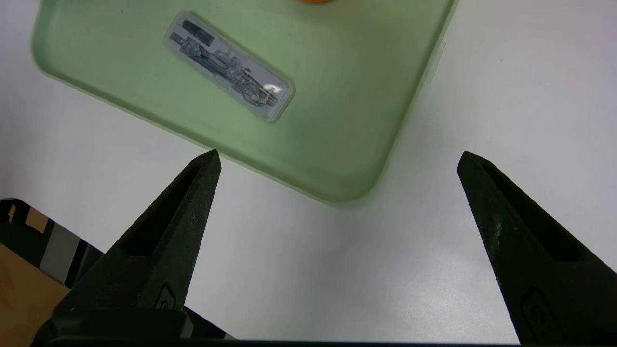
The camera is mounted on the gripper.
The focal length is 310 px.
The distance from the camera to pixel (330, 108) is 24 cm.
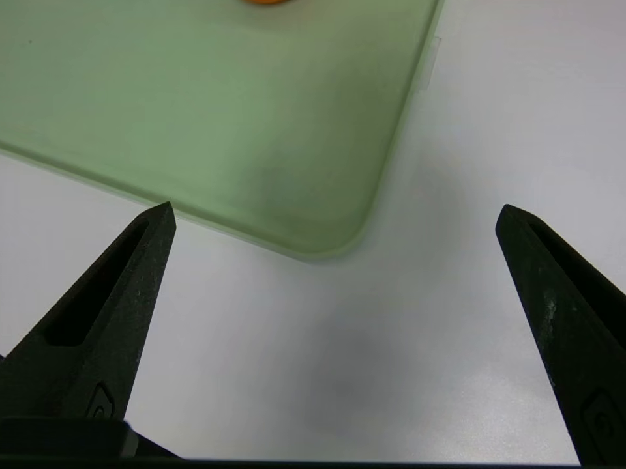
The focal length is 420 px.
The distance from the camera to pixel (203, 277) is 26 cm.
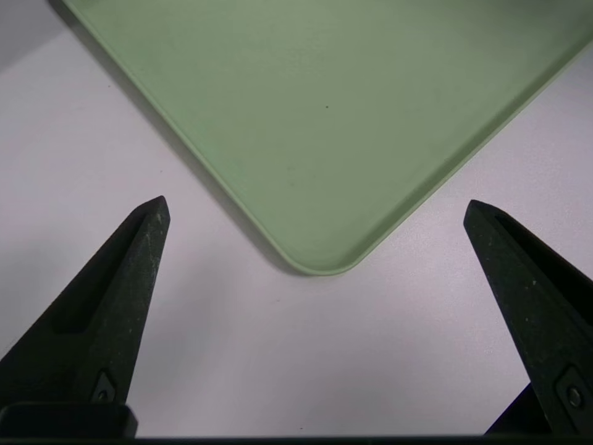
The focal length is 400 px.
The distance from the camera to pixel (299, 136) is 26 cm.
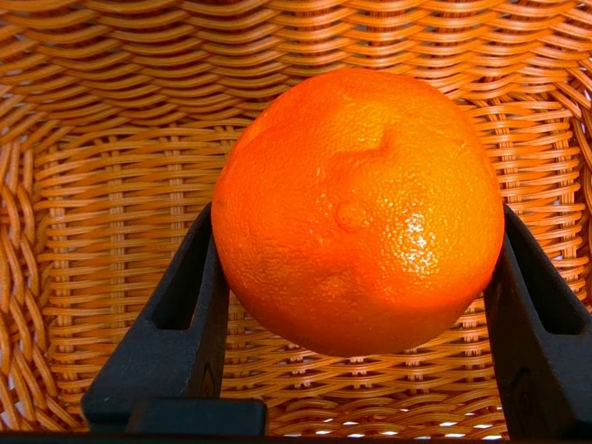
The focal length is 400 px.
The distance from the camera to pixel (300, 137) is 8 cm.
